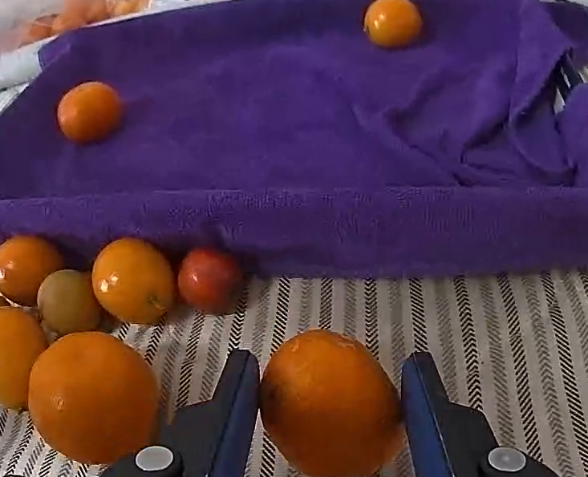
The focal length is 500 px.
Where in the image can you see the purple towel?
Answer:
<288, 127>
